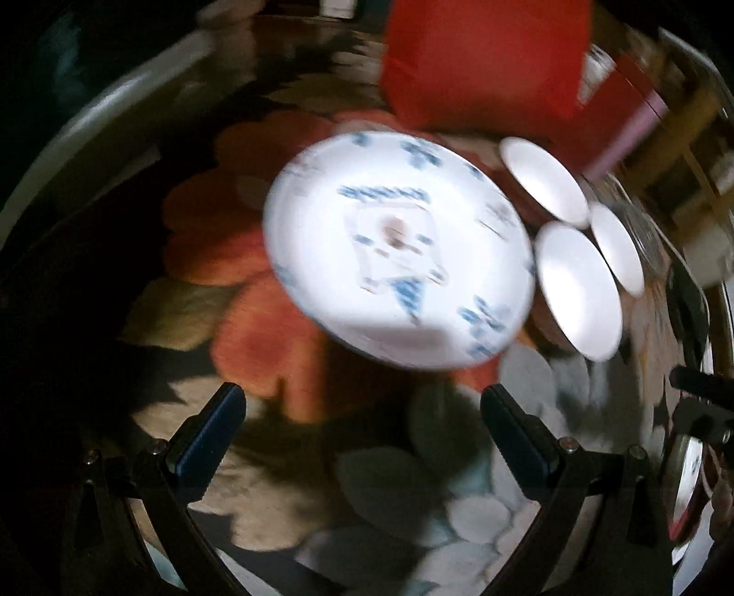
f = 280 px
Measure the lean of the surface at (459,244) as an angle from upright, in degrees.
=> 88
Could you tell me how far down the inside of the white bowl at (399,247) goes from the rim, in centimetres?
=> 3.0
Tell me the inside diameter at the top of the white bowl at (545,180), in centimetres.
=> 9.7
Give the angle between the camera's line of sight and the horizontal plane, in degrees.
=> 67
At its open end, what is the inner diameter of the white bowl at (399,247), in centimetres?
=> 17.5
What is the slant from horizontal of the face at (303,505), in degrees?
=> 0
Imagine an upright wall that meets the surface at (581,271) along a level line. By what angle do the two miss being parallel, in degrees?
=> 42
